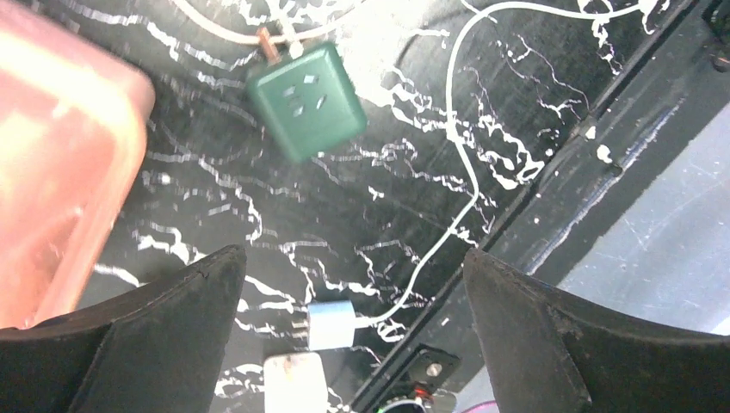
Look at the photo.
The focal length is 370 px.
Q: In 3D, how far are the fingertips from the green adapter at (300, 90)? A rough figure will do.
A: 11 cm
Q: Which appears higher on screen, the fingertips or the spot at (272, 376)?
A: the fingertips
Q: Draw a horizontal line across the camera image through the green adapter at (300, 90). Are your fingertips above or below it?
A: below
